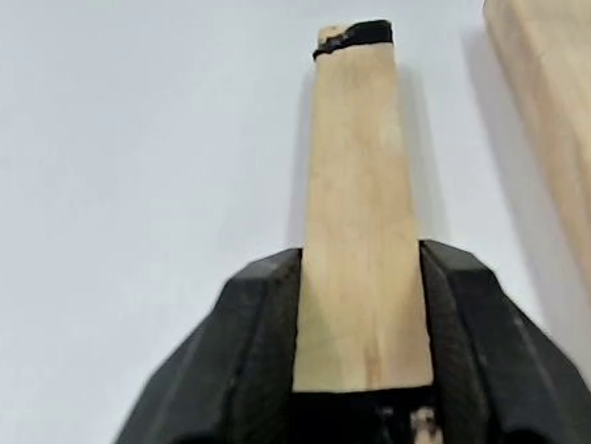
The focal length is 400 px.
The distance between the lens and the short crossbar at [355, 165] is 10.7 cm.
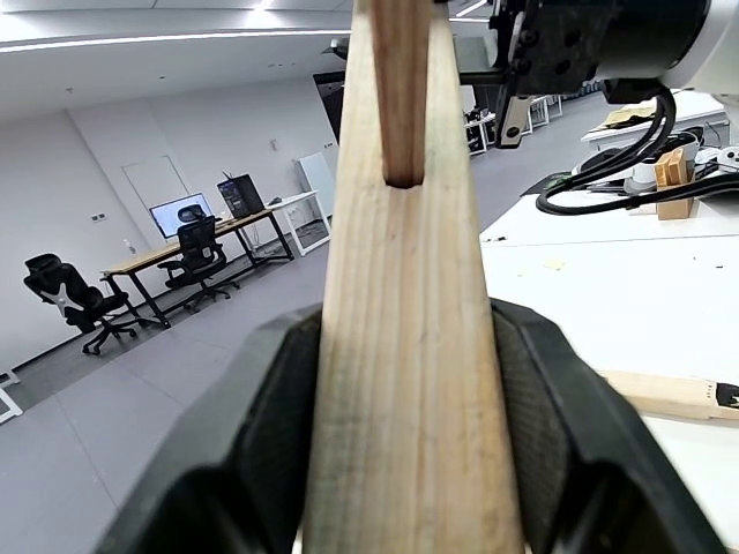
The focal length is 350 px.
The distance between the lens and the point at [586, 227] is 55.8 cm.
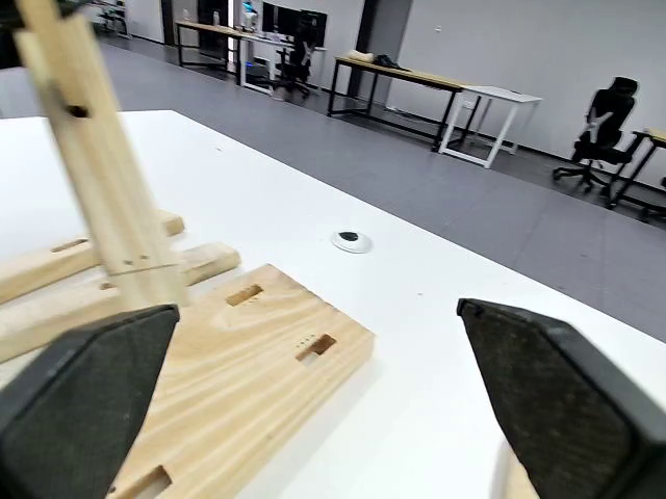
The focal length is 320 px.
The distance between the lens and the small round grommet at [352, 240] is 43.1 cm.
